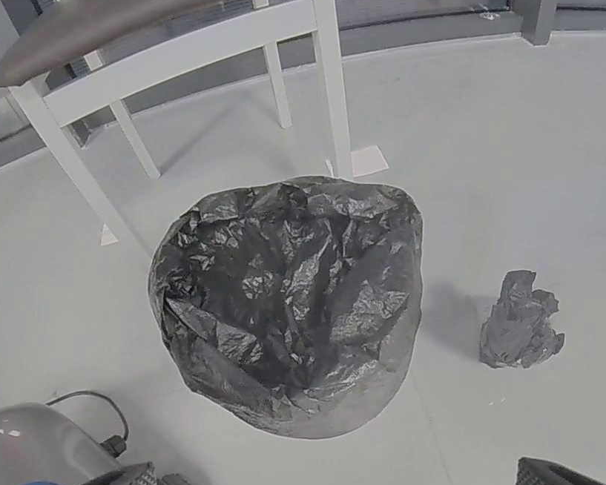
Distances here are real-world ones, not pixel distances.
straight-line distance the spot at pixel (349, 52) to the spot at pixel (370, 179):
572 millimeters
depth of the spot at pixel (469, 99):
887 millimeters
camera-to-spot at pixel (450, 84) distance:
947 millimeters
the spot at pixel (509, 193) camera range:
674 millimeters
